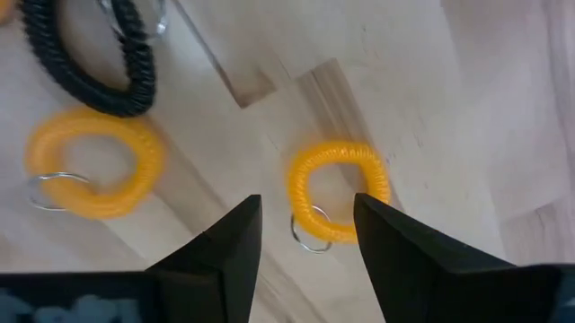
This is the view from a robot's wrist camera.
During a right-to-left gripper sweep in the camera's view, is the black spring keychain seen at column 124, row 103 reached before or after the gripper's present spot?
after
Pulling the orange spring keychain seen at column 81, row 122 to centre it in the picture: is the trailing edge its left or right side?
left
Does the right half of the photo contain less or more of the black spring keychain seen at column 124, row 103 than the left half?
less
